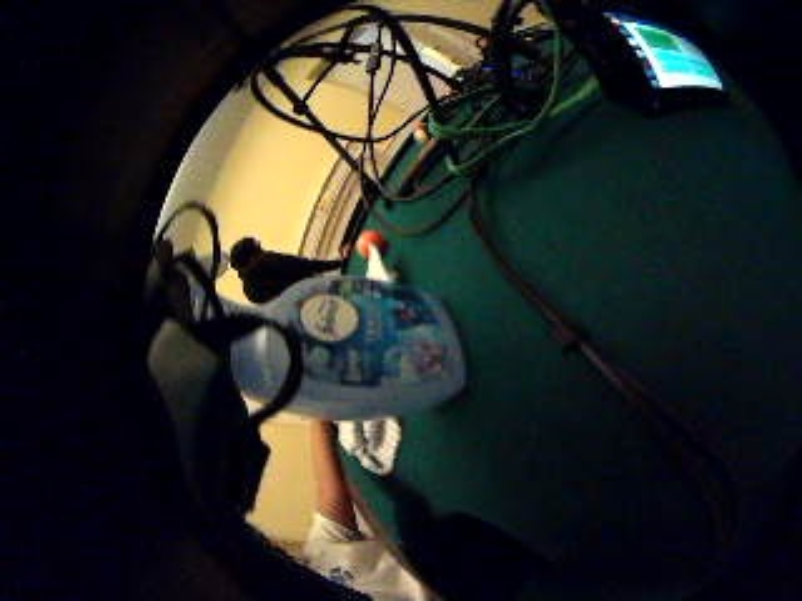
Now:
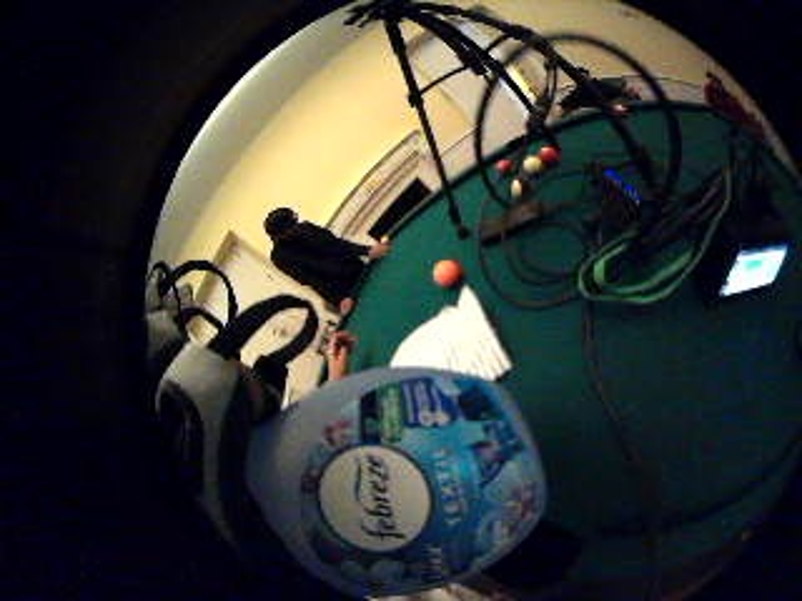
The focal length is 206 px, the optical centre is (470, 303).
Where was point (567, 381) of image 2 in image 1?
[463, 287]
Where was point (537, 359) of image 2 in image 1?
[433, 275]
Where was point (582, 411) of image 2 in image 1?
[486, 323]
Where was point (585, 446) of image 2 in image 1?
[500, 382]
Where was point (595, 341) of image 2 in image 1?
[487, 221]
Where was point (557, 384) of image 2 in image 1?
[453, 295]
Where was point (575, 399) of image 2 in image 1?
[474, 307]
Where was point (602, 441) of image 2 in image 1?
[525, 368]
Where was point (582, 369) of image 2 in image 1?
[477, 262]
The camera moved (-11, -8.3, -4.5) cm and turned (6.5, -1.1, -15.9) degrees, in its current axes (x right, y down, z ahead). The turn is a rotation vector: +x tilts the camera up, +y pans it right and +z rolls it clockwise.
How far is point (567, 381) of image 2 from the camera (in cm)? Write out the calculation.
In image 1: (463, 287)
Lens distortion: too large to triangulate
Depth by eye ≈ 20.2 cm
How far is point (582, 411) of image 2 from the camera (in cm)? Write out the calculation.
In image 1: (486, 323)
Lens distortion: too large to triangulate
Depth by eye ≈ 17.3 cm
